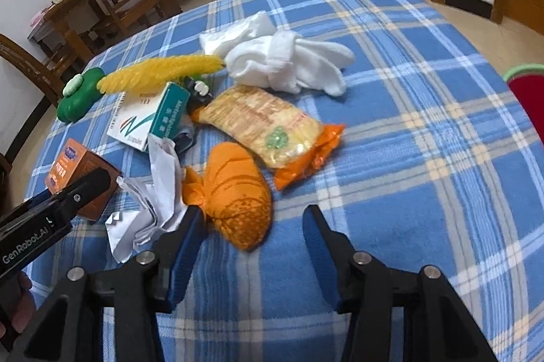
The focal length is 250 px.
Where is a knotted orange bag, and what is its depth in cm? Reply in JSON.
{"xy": [233, 192], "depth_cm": 12.1}
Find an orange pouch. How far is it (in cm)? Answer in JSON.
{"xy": [294, 143], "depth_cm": 12.8}
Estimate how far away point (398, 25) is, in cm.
19.0
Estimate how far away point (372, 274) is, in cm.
6.6
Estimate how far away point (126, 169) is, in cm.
19.1
